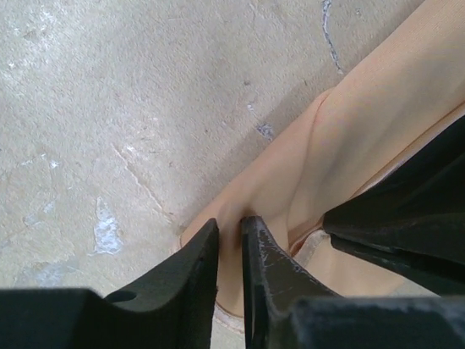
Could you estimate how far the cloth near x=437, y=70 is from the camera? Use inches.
5.5 inches.
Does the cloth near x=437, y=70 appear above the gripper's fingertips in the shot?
Yes.
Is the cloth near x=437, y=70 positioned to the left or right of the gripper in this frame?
Right.
